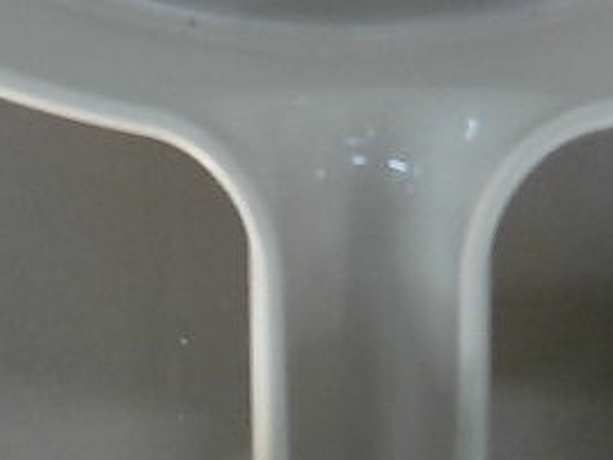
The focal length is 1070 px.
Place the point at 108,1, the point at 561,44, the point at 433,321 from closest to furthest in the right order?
the point at 433,321
the point at 561,44
the point at 108,1

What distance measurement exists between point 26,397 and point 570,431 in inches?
4.13

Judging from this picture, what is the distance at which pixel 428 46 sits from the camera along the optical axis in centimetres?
18.5

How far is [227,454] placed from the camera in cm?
20.5

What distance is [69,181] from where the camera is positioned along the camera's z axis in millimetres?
197

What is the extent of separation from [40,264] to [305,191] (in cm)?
7.6

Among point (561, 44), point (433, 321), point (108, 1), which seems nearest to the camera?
point (433, 321)

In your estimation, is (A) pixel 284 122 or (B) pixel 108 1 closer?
(A) pixel 284 122

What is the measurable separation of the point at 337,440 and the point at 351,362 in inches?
0.42

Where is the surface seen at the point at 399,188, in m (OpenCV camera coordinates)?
(0.012, -0.005, 0.144)

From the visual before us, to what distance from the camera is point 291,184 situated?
0.144 metres

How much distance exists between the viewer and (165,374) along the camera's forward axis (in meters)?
0.203

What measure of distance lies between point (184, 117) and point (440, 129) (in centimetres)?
3.4

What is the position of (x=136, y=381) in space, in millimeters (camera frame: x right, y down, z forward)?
(-33, 29, 203)

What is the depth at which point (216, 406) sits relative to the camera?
20.4 centimetres

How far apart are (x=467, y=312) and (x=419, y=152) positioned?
0.022 m

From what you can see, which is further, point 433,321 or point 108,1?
point 108,1

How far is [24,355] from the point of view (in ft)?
0.665

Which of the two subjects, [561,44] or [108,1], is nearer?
[561,44]

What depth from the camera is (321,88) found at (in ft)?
0.482

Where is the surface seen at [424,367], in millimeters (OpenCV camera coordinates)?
(16, 18, 143)

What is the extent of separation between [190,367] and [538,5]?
0.091 m

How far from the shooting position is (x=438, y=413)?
0.465ft
